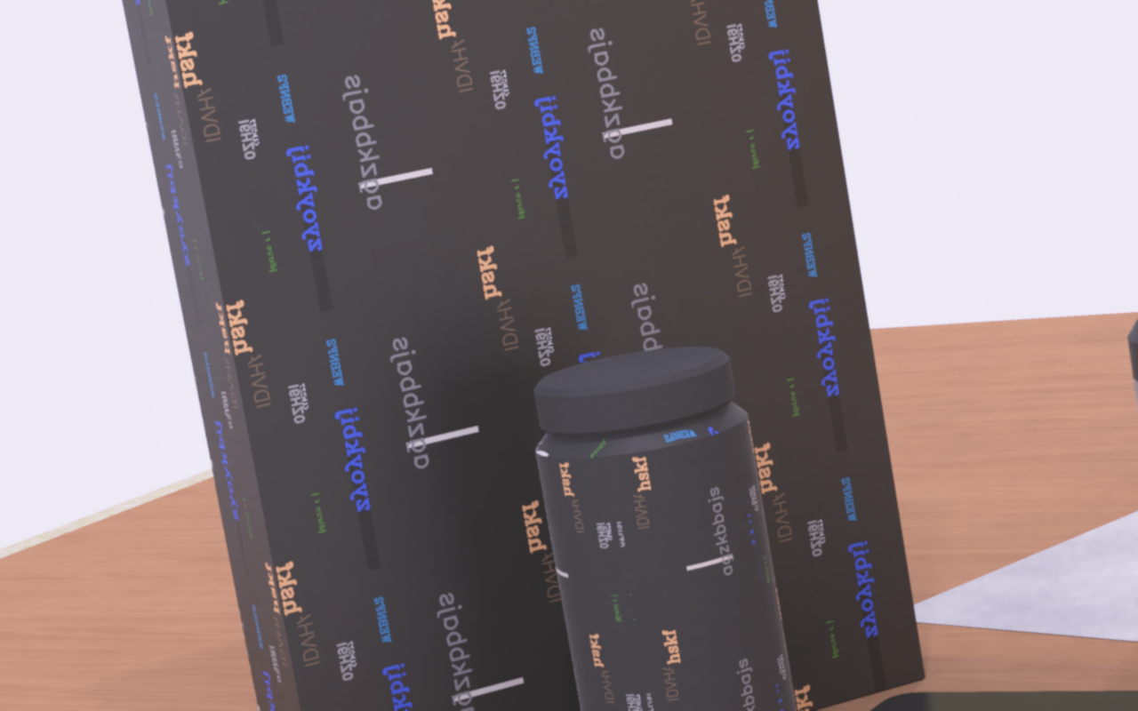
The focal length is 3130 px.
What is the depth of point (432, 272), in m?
0.995
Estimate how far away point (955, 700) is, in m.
1.012
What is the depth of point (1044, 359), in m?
1.640
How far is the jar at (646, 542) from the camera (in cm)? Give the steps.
Real span: about 6.4 cm
Edge pixels: (554, 558), (764, 523)
Apparent span = sqrt((764 - 554)^2 + (558 - 523)^2) = 213 px
Depth = focal length * real span / apparent span = 3130 * 6.4 / 213 = 94.0 cm
